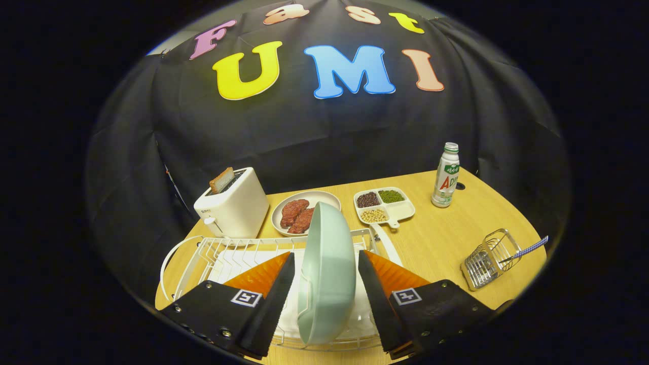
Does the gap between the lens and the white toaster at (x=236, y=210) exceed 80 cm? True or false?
false
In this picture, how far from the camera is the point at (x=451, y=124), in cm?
61.4 cm
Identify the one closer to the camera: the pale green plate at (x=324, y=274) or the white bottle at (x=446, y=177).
the pale green plate
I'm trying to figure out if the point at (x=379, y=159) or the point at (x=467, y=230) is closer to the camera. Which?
the point at (x=467, y=230)
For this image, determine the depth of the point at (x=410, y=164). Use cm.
70.4 cm
